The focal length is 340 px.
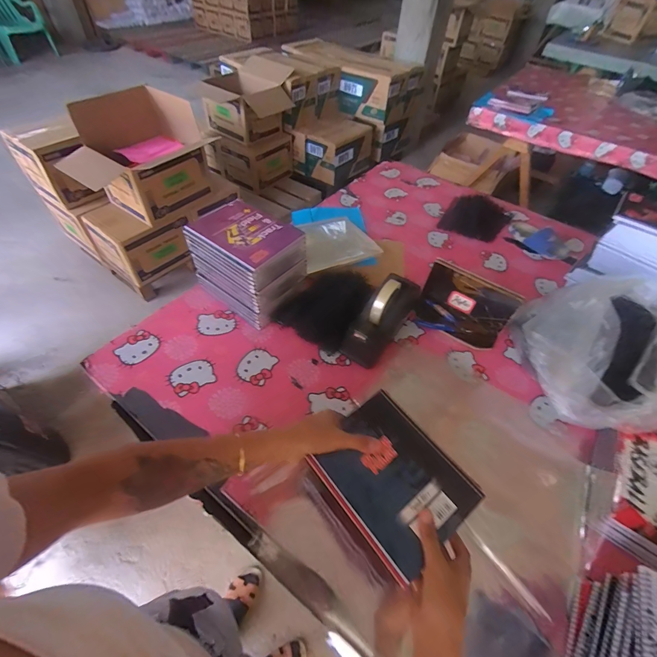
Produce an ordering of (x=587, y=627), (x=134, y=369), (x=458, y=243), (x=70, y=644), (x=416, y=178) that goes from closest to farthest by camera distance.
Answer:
(x=70, y=644) < (x=587, y=627) < (x=134, y=369) < (x=458, y=243) < (x=416, y=178)

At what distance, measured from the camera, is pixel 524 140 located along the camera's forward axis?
1.899 metres

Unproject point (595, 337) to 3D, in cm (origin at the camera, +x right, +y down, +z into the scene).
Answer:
(47.2, 1.5, 59.7)

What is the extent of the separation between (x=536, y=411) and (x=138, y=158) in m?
2.134

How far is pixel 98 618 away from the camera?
229 millimetres

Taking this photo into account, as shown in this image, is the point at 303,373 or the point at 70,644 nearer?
the point at 70,644

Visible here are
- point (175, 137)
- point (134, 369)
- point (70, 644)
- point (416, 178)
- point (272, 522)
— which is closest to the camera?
point (70, 644)

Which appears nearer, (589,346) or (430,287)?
(589,346)

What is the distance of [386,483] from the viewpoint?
45.8 centimetres

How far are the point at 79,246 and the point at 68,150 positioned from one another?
2.175 ft

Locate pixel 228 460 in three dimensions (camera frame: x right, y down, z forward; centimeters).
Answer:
(-12.5, 16.5, 42.2)

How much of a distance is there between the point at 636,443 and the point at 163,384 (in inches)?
33.59

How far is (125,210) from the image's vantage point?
189.0cm

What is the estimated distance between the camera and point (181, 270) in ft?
6.819

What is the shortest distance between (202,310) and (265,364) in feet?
0.713

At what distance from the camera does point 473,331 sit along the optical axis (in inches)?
30.72

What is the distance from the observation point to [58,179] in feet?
5.740

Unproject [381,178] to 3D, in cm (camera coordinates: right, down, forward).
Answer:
(19.7, -55.6, 124.5)

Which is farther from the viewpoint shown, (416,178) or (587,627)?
(416,178)

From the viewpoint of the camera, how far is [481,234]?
1.046 meters

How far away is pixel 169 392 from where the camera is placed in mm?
644

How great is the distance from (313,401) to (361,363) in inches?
5.20

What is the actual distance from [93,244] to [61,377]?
75.5cm
